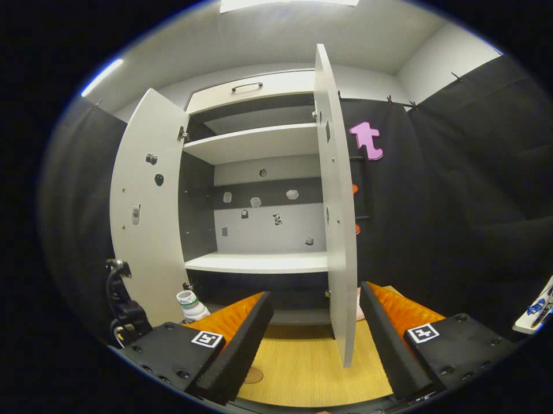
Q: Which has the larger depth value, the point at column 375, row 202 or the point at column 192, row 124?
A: The point at column 375, row 202
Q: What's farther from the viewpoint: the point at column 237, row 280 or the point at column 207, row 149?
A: The point at column 237, row 280
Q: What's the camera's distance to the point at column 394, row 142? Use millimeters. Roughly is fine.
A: 878 mm
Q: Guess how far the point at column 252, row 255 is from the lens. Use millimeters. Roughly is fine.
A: 718 mm
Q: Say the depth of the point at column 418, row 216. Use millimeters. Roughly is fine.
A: 816 mm
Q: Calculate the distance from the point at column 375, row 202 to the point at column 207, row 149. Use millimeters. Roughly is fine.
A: 865 mm
